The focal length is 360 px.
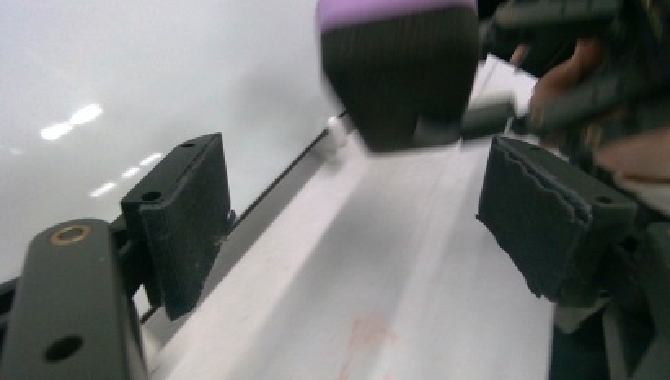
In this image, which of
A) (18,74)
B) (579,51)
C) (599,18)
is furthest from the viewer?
(18,74)

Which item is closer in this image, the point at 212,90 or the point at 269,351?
the point at 269,351

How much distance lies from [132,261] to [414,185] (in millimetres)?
230

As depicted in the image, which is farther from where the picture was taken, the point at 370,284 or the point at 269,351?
the point at 370,284

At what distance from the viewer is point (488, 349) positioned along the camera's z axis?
210 millimetres

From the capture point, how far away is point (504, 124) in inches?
5.94

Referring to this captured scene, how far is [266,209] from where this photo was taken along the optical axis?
225 mm

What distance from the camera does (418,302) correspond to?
0.216 metres

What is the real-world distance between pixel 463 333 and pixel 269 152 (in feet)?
0.562

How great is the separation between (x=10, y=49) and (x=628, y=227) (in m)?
0.337

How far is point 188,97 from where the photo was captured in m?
0.262

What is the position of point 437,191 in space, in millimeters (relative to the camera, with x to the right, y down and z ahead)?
(81, 1, 281)

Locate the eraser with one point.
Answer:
(396, 69)

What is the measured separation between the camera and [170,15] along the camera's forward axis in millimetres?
310

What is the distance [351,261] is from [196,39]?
231mm

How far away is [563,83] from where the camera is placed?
202mm

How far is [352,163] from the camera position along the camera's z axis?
270mm

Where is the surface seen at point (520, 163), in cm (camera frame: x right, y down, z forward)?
(4.7, -0.7, 8.9)
